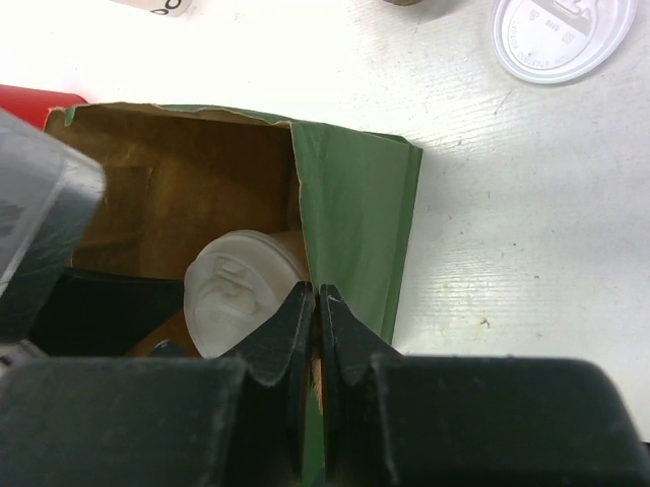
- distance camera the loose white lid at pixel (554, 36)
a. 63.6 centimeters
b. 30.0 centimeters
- b
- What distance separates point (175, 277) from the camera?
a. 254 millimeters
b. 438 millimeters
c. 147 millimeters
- a
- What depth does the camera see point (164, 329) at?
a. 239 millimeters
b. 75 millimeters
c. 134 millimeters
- a
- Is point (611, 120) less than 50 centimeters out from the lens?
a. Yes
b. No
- a
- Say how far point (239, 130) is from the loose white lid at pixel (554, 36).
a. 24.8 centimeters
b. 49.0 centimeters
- a
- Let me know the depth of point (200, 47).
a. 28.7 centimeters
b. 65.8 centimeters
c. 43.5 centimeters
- c
